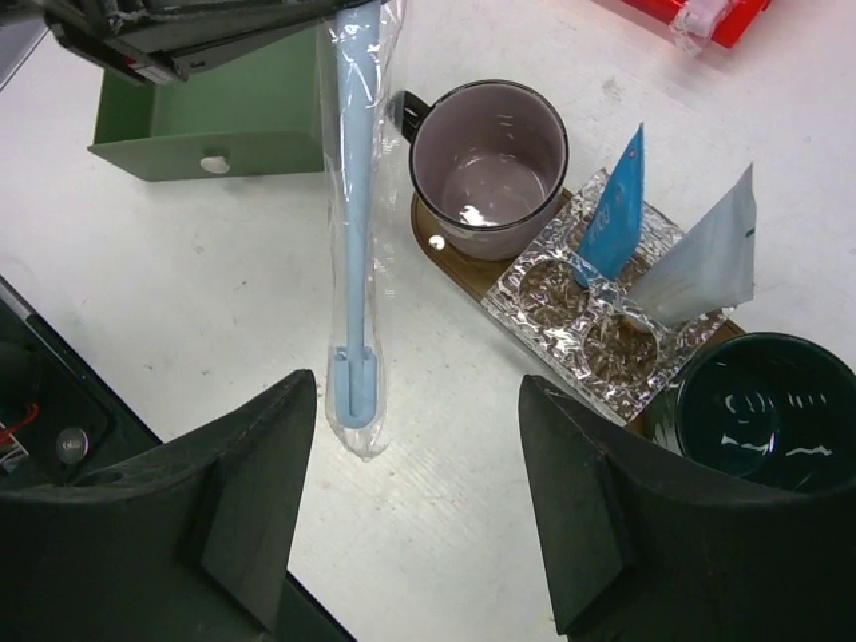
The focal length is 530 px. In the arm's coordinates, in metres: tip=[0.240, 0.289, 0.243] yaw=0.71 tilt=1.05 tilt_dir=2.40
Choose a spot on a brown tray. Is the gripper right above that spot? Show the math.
Brown tray: pixel (474, 274)
Going straight down, the gripper lands at: (483, 401)
Error right in the picture ≈ -0.002 m
Error up in the picture ≈ 0.088 m
Picture right, in the arm's axes = (cos(yaw), sin(yaw)) = (cos(0.71), sin(0.71)) = (0.758, 0.652)
Picture up, in the arm's axes = (-sin(yaw), cos(yaw)) = (-0.652, 0.758)
Move = error right × picture right + error up × picture up = -0.002 × (0.758, 0.652) + 0.088 × (-0.652, 0.758) = (-0.059, 0.065) m
Target = tip + move = (0.240, 0.289) + (-0.059, 0.065) = (0.181, 0.354) m
Length of the move = √((-0.059)² + 0.065²) = 0.088 m
Lined up (within 0.02 m)? 0.088 ≥ 0.02, so no
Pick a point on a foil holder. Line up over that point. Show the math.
Foil holder: pixel (617, 367)
Going straight down, the gripper lands at: (483, 401)
Error right in the picture ≈ 0.078 m
Error up in the picture ≈ 0.015 m
Picture right, in the arm's axes = (cos(yaw), sin(yaw)) = (cos(0.71), sin(0.71)) = (0.758, 0.652)
Picture up, in the arm's axes = (-sin(yaw), cos(yaw)) = (-0.652, 0.758)
Move = error right × picture right + error up × picture up = 0.078 × (0.758, 0.652) + 0.015 × (-0.652, 0.758) = (0.049, 0.062) m
Target = tip + move = (0.240, 0.289) + (0.049, 0.062) = (0.289, 0.351) m
Length of the move = √(0.049² + 0.062²) = 0.079 m
Lined up before moving (within 0.02 m)? 0.079 ≥ 0.02, so no
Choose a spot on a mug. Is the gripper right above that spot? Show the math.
Mug: pixel (488, 147)
Going straight down, the gripper lands at: (483, 401)
Error right in the picture ≈ 0.010 m
Error up in the picture ≈ 0.171 m
Picture right, in the arm's axes = (cos(yaw), sin(yaw)) = (cos(0.71), sin(0.71)) = (0.758, 0.652)
Picture up, in the arm's axes = (-sin(yaw), cos(yaw)) = (-0.652, 0.758)
Move = error right × picture right + error up × picture up = 0.010 × (0.758, 0.652) + 0.171 × (-0.652, 0.758) = (-0.104, 0.136) m
Target = tip + move = (0.240, 0.289) + (-0.104, 0.136) = (0.136, 0.425) m
Length of the move = √((-0.104)² + 0.136²) = 0.171 m
Lined up (within 0.02 m)? 0.171 ≥ 0.02, so no
